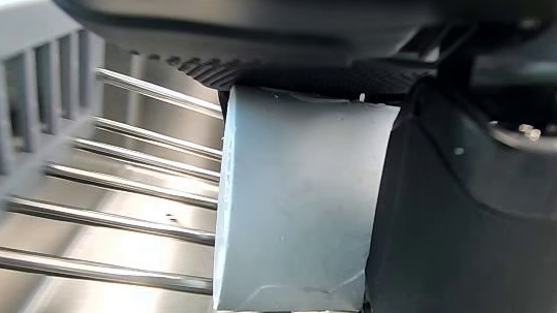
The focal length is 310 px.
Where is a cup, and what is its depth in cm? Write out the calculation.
Location: (297, 200)
Edges: (286, 310), (314, 98)
Span in pixels = sqrt((314 - 286)^2 + (310 - 98)^2) = 214 px
Real span: about 5.5 cm
Depth = focal length * real span / span in pixels = 310 * 5.5 / 214 = 8.0 cm
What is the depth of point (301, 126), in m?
0.076
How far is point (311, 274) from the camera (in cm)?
7.8
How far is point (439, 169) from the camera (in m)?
0.047
